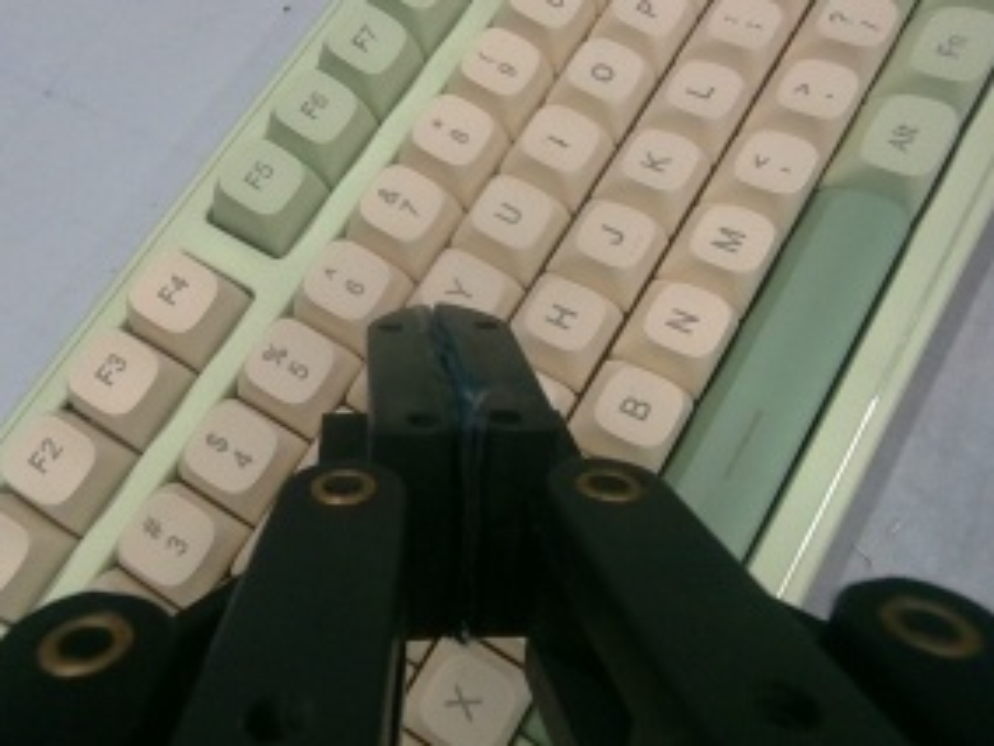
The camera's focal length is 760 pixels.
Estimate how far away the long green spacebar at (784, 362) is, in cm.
12.7
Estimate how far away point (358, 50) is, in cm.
15.5
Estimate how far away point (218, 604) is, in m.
0.074
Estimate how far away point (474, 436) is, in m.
0.085
